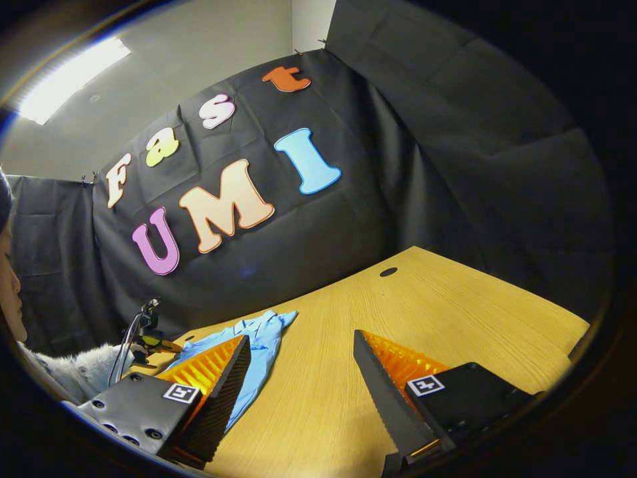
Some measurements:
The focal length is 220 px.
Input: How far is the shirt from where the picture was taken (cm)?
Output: 46.2 centimeters
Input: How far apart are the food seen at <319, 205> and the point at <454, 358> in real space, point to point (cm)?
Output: I can't spot any food.
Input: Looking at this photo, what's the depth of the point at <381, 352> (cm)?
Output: 10.5 centimeters
